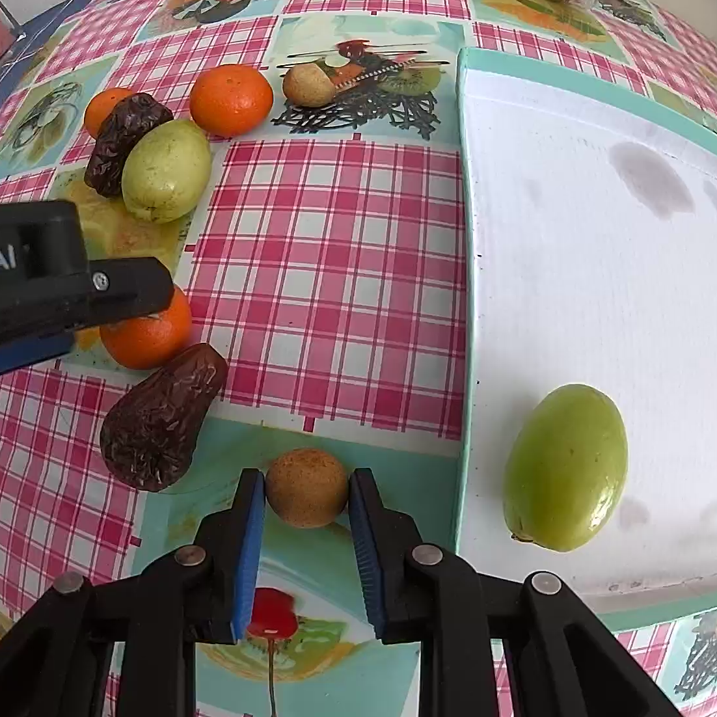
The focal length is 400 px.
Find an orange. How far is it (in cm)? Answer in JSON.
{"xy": [229, 99], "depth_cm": 14.3}
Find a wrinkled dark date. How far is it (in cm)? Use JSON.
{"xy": [149, 431], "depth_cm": 12.1}
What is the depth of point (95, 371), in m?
0.159
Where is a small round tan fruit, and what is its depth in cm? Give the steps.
Position in the image: (305, 481)
Edges: (306, 448), (306, 527)
Apparent size = 527 - 448 = 79 px
Actual size ≈ 2.4 cm
Depth = focal length * actual size / apparent size = 400 * 2.4 / 79 = 12.2 cm
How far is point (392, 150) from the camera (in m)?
0.152
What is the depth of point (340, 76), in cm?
16.7
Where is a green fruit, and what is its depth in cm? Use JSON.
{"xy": [565, 466], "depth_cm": 8.8}
